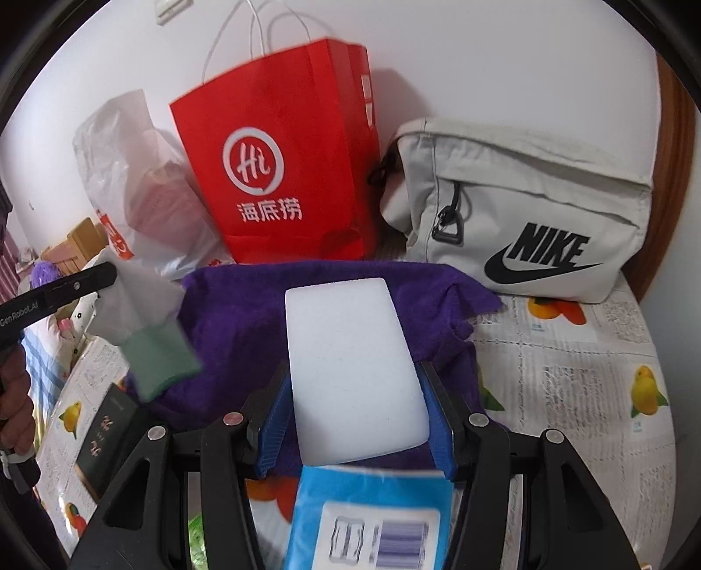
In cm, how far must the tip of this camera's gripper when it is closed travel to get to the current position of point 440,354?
10.4

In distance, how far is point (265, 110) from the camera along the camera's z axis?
0.213 metres

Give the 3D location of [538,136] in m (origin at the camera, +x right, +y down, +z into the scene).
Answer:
(0.213, -0.190, 0.220)

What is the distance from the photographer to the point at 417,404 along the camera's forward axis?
0.312ft

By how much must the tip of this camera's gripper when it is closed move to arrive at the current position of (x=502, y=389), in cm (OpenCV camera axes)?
(12.9, 4.5, 7.7)

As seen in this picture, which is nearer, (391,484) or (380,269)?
(391,484)

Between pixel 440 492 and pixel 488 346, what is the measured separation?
0.162 meters

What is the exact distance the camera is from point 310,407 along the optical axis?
0.316 feet

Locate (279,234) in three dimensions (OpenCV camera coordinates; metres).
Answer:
(-0.097, -0.081, 0.328)

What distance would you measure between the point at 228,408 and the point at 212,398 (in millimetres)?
24

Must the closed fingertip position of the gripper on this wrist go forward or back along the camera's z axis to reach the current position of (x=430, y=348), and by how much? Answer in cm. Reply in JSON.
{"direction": "forward", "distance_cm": 9.8}

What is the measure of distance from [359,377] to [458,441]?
46 millimetres

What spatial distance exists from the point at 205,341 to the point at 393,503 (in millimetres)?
271

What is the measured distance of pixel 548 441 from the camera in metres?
0.058

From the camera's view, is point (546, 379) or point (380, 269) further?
point (380, 269)

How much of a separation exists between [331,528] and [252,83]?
36.2 centimetres

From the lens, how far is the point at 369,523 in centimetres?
10.6

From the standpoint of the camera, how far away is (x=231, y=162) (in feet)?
0.872

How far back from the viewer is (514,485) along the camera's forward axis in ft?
0.473

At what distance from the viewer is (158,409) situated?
18.7 centimetres

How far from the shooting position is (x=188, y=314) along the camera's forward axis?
30.2cm

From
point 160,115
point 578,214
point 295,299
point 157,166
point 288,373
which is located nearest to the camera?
point 288,373

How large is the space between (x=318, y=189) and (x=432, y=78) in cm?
21.4

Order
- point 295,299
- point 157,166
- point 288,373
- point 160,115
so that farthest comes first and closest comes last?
point 160,115 > point 157,166 > point 295,299 > point 288,373

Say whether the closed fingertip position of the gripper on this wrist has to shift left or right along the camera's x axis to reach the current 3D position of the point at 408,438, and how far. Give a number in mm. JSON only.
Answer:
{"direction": "right", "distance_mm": 18}

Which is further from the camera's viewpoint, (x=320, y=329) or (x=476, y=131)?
(x=476, y=131)

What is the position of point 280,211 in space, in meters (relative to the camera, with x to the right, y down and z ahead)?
(-0.090, -0.103, 0.301)
